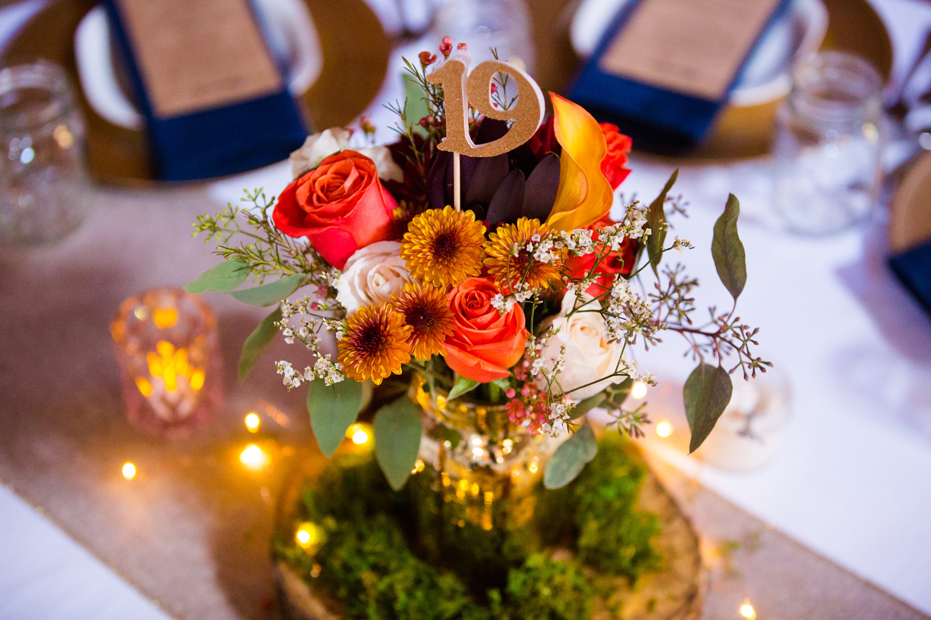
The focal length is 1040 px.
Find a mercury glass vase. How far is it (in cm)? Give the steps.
Position in the image: (480, 460)
Opposite edges: (415, 380), (529, 518)
Size in pixels = sqrt((529 - 415)^2 + (518 - 380)^2) = 179 px
True size: about 10.7 cm
Distance from the camera = focal length * true size / size in pixels = 1040 * 10.7 / 179 = 62.2 cm
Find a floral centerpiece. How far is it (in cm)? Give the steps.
Position in the image: (476, 284)
Opposite edges: (196, 232), (755, 330)
Size in pixels = sqrt((755 - 196)^2 + (330 - 232)^2) = 568 px
True size: about 28.9 cm
Distance from the camera = focal length * true size / size in pixels = 1040 * 28.9 / 568 = 52.9 cm
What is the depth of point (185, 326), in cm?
81.1
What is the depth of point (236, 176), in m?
0.903
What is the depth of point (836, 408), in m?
0.797
